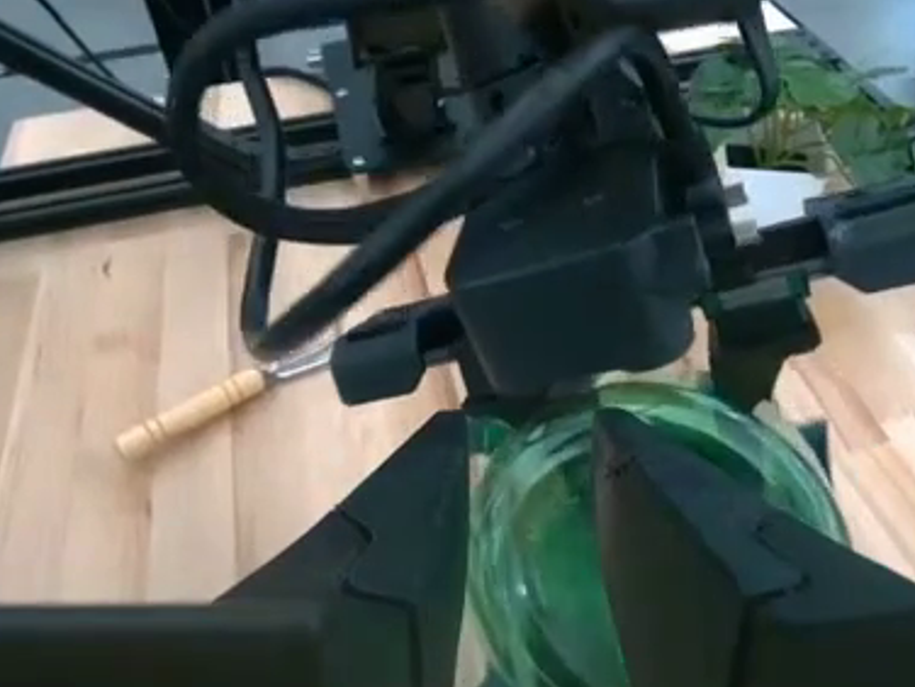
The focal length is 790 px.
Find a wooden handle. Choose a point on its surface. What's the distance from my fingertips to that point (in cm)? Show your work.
Where the fingertips would meet: pixel (537, 441), depth ~ 10.9 cm
Wooden handle: pixel (137, 444), depth ~ 45.4 cm
Ahead = object depth - fingertip depth = 45.4 - 10.9 = 34.5 cm
Right of the fingertips ~ -19.7 cm
Down from the fingertips ~ 6.1 cm
Straight-line distance = sqrt(ahead**2 + right**2 + down**2) = sqrt(34.5**2 + (-19.7)**2 + 6.1**2) = 40.2 cm
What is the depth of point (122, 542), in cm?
43.1
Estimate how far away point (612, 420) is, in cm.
10.1
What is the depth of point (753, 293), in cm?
21.8
